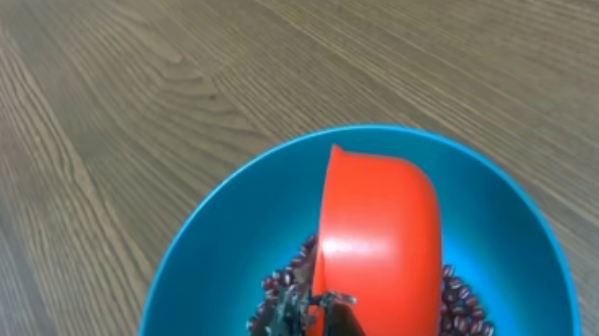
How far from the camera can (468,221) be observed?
24.0 cm

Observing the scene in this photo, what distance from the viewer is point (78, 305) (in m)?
0.367

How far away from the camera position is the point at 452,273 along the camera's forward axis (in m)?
0.250

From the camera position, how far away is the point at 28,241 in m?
0.416

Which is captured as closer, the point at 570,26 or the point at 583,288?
the point at 583,288

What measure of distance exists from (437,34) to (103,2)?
0.384 m

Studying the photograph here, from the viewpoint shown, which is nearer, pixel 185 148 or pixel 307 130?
pixel 307 130

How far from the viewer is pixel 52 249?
40.4 cm

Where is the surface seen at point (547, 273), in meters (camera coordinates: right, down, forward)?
(0.090, 0.038, 0.189)

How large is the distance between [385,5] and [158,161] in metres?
0.227

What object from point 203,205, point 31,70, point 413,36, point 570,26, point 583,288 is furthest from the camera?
point 31,70

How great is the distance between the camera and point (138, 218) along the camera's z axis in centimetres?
39.3

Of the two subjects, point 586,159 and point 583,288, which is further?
point 586,159

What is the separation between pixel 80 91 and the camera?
50.5cm

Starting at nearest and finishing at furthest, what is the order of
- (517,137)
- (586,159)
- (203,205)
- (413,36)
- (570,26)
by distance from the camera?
(203,205)
(586,159)
(517,137)
(570,26)
(413,36)

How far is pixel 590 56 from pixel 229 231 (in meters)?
0.270

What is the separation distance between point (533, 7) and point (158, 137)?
31.2cm

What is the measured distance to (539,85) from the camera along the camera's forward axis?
34.6cm

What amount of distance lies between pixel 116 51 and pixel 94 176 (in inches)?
6.04

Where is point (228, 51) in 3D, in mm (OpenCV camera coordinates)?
(-63, -105, 470)

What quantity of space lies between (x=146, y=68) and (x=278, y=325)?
0.448 m

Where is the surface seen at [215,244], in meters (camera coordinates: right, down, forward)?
(-0.040, 0.036, 0.256)

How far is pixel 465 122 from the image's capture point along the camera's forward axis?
34.9 centimetres
